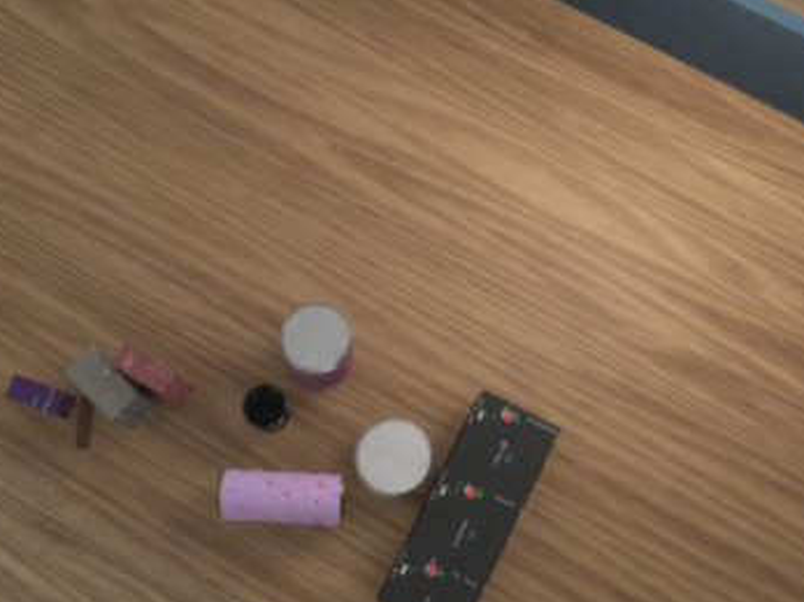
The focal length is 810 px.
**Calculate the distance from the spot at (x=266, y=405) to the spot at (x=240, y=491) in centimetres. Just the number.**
11.1

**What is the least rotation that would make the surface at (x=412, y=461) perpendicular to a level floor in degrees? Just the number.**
90

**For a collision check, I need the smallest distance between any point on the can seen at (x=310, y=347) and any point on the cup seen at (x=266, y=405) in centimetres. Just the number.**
2.4

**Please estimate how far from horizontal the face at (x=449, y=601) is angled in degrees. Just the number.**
0

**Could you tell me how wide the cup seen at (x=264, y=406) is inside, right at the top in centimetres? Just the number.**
4.5

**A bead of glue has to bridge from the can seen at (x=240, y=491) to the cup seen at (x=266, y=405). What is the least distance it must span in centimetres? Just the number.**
4.2

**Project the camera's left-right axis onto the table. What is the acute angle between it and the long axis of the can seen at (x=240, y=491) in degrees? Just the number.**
2

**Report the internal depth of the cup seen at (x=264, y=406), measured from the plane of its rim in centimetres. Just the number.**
5.1

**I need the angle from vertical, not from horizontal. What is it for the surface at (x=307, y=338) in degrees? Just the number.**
90

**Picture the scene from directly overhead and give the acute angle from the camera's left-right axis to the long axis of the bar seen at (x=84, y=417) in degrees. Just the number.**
88

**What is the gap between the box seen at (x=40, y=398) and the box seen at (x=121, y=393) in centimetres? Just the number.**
1.9

